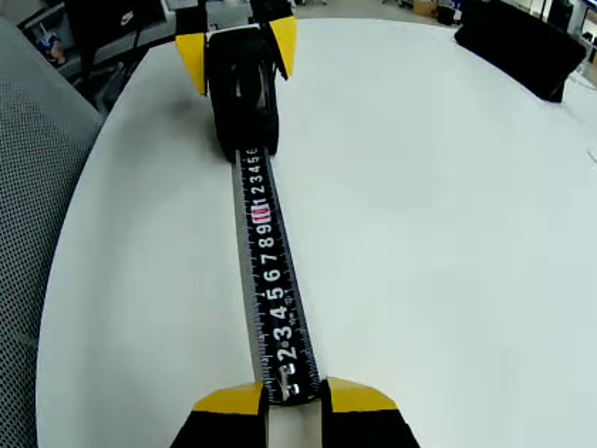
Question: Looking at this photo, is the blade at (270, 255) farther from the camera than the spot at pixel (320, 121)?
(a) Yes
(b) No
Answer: b

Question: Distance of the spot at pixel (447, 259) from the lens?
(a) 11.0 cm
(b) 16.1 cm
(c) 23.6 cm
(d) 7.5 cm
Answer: b

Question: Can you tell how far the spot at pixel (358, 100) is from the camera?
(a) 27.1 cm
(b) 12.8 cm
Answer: a

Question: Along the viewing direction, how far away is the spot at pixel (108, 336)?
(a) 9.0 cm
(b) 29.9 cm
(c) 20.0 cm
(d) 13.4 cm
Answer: d

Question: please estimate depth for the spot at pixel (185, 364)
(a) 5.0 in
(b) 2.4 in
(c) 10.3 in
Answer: a

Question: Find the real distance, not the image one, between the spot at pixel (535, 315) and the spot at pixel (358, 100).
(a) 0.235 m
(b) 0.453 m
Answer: a

